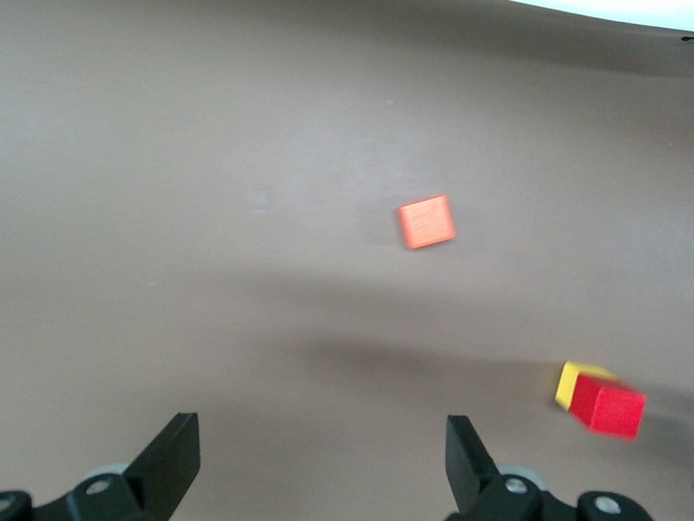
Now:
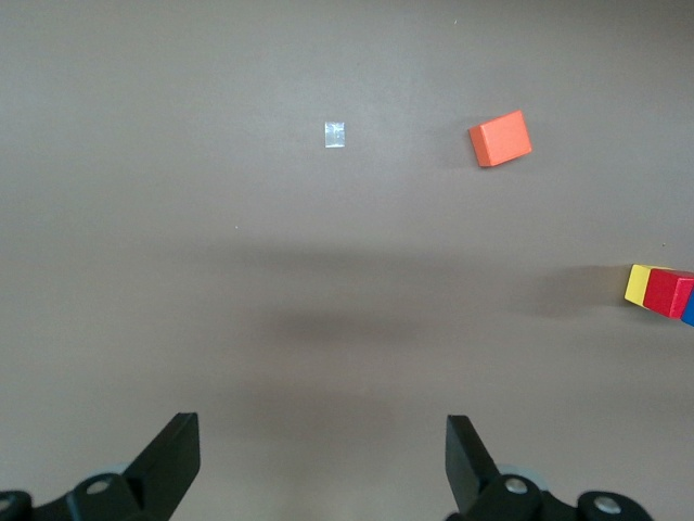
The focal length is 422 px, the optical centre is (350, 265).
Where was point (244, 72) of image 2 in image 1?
[177, 130]
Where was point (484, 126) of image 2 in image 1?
[410, 206]
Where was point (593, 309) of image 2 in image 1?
[522, 407]
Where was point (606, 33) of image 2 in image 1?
[541, 127]
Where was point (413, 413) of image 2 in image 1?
[323, 499]
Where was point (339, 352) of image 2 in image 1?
[248, 424]
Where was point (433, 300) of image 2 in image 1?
[351, 379]
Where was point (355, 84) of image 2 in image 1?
[285, 152]
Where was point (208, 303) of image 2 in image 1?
[117, 357]
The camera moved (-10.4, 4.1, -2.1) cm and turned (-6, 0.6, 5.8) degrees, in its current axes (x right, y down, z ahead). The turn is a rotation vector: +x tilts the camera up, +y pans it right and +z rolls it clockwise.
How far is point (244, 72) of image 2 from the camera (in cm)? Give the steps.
Same point in image 1: (177, 130)
Lens distortion: small
With the camera's turn undone = (177, 130) rotated by (6, -0.6, -5.8) degrees = (149, 98)
Parallax in x = 149 - 244 = -95 px
Pixels from centre = 149 - 350 = -201 px
Depth = (focal length * move right - pixels from centre * move ahead) / parallax = (422 * (-10.4) - (-201) * (-2.1)) / (-95) = (-4388.8 - 422.1) / (-95) = -4810.9 / (-95) = 50.6 cm
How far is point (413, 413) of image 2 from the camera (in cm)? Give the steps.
Same point in image 1: (323, 499)
Lens distortion: small
With the camera's turn undone = (323, 499) rotated by (6, -0.6, -5.8) degrees = (340, 446)
Parallax in x = 340 - 413 = -73 px
Pixels from centre = 340 - 350 = -10 px
Depth = (focal length * move right - pixels from centre * move ahead) / parallax = (422 * (-10.4) - (-10) * (-2.1)) / (-73) = (-4388.8 - 21) / (-73) = -4409.8 / (-73) = 60.4 cm
